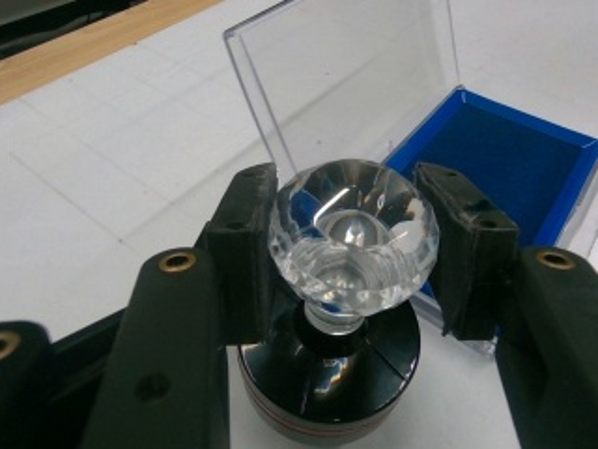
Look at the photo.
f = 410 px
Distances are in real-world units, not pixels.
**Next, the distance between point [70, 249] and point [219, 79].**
Approx. 149 mm.

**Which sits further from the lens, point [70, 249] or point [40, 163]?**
Point [40, 163].

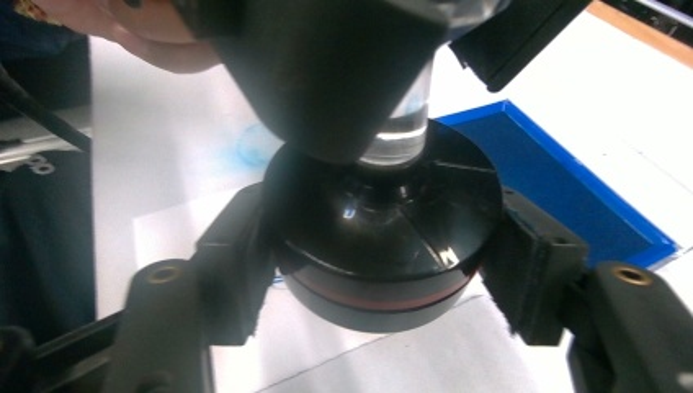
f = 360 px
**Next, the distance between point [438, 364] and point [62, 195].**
Approx. 248 mm.

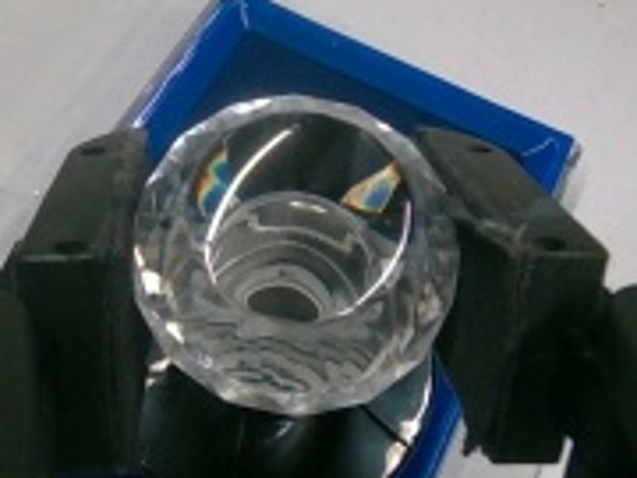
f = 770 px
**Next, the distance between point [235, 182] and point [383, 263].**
Approx. 22 mm.

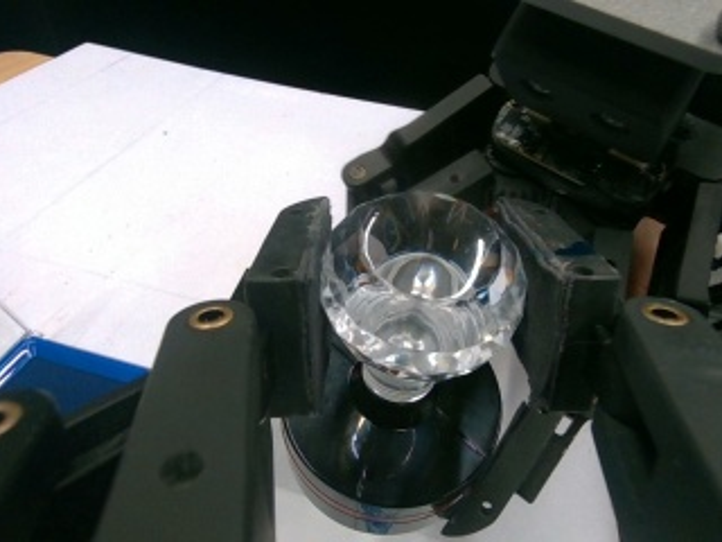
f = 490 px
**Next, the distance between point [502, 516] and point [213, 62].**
Approx. 1004 mm.

